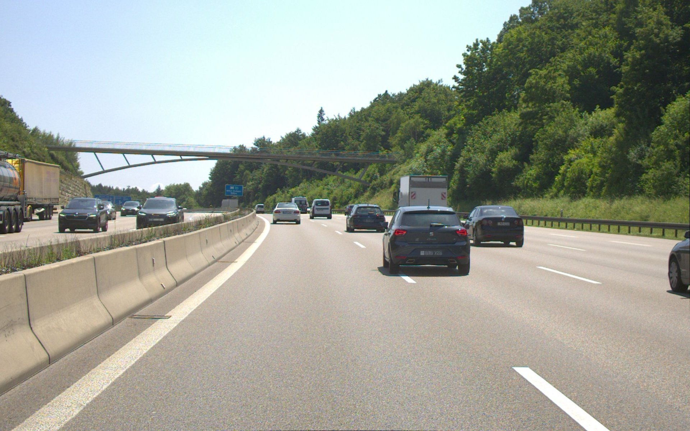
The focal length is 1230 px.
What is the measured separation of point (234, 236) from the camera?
36.8 m

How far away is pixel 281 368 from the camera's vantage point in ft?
36.6

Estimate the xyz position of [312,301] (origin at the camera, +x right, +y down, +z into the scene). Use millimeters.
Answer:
(-458, 1358, 18548)

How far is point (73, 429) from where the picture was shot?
8145mm

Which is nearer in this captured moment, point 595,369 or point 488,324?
point 595,369

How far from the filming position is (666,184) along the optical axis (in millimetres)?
78672

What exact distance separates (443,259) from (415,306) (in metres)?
6.06

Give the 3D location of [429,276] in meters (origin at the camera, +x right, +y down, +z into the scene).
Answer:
(1.80, 1.34, 25.64)

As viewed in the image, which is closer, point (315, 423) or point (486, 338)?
point (315, 423)

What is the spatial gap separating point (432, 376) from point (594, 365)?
1.82 m

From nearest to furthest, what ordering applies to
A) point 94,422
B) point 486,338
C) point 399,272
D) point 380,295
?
1. point 94,422
2. point 486,338
3. point 380,295
4. point 399,272

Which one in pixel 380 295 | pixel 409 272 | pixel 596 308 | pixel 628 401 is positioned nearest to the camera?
pixel 628 401

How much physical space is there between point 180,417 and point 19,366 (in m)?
1.80

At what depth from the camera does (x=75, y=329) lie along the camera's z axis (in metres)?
12.1

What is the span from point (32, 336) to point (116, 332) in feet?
10.4

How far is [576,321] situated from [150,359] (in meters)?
6.53

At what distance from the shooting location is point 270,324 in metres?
15.1

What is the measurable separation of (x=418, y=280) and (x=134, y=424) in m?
15.8

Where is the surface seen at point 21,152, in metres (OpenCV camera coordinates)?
(-14.11, -2.54, 54.03)

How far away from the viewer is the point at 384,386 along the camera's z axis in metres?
10.2

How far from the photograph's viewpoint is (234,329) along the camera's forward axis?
47.4 feet

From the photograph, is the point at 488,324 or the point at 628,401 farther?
the point at 488,324

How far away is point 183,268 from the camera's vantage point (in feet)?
72.7
